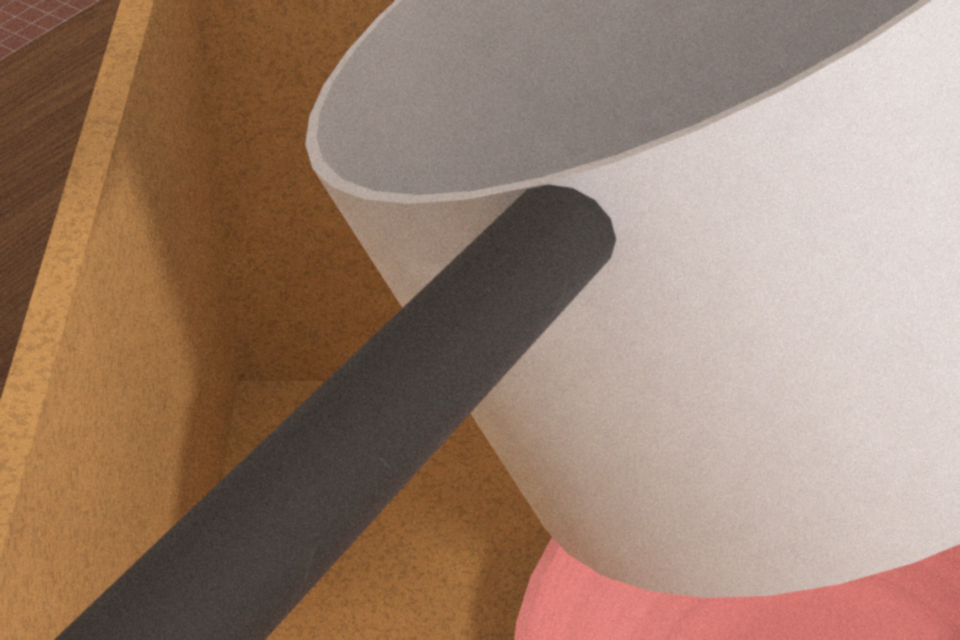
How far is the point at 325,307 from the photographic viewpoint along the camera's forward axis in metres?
0.77

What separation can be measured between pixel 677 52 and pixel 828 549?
0.633 feet

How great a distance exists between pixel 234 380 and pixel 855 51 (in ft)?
1.48

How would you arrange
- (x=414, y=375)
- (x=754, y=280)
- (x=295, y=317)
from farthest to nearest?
(x=295, y=317), (x=754, y=280), (x=414, y=375)

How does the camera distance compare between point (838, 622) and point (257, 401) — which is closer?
point (838, 622)

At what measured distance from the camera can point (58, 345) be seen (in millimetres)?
474

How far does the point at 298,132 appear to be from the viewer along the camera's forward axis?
713 millimetres

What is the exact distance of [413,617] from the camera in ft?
2.28

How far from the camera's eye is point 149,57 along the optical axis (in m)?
0.59

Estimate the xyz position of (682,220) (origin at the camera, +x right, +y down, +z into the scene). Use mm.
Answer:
(39, -19, 383)

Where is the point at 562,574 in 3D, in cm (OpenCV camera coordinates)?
(2.1, 6.5, 50.0)

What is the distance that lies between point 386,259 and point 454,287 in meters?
0.09

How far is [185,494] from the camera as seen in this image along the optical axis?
663 millimetres

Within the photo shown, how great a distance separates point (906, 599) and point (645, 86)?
16.4 centimetres

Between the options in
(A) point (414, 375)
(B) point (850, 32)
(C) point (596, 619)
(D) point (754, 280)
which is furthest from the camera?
(B) point (850, 32)

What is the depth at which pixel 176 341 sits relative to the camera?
0.64 meters

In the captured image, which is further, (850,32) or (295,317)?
(295,317)

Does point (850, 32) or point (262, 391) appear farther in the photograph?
point (262, 391)

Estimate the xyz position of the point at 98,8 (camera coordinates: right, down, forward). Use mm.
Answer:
(-197, -161, 1017)

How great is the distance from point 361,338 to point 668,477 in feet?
1.18

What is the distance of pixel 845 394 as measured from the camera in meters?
0.40

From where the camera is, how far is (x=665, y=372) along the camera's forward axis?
40.7cm

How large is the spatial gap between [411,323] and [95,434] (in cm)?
20.2
